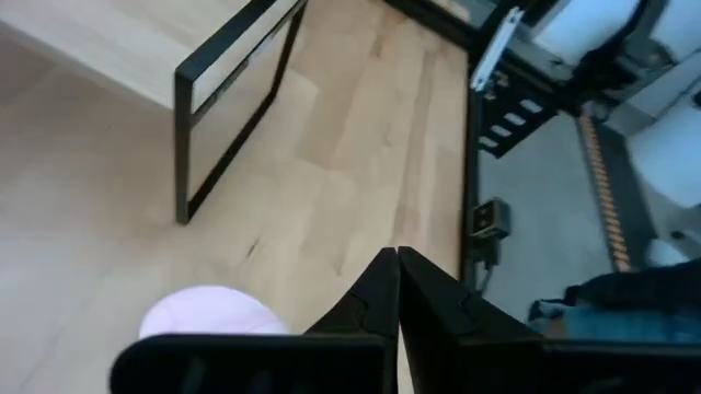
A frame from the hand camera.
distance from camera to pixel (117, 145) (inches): 13.2
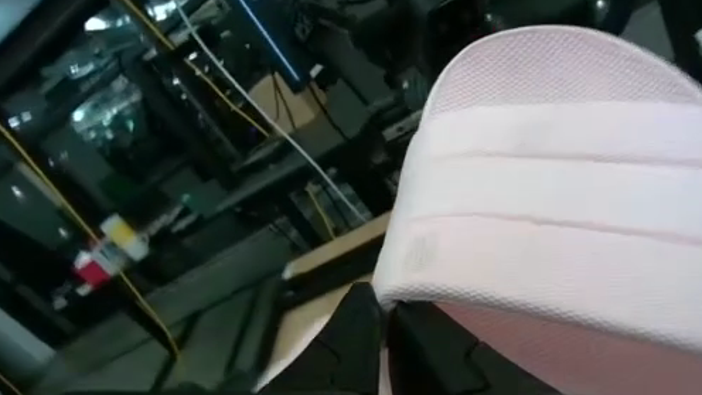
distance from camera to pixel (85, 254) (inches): 107.8
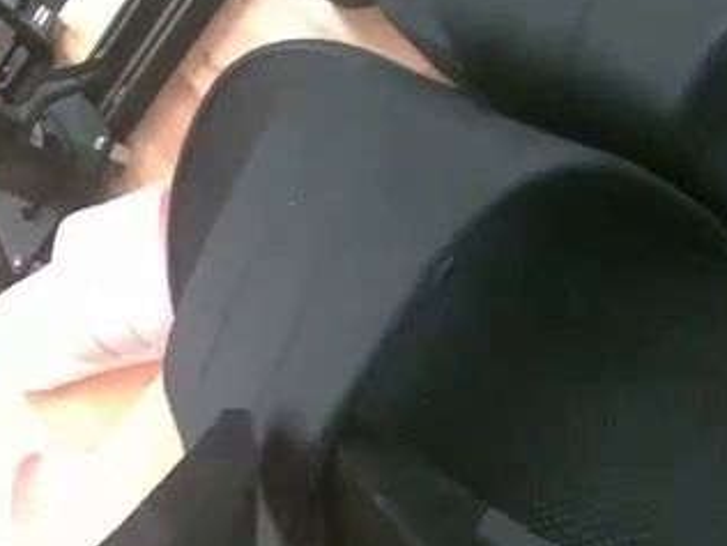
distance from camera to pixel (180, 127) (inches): 19.0
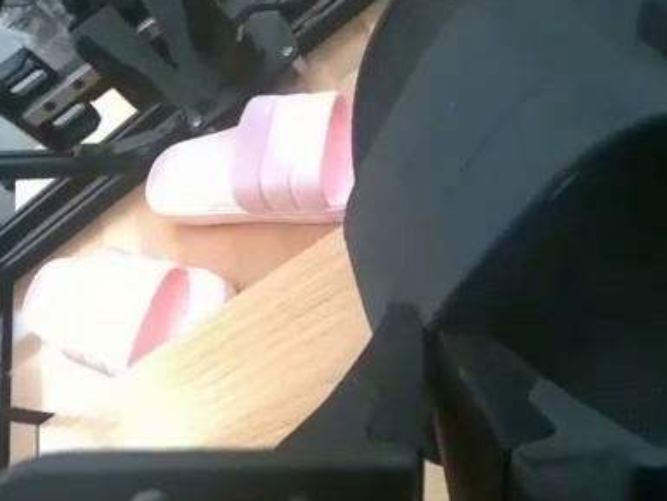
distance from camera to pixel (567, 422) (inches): 2.5
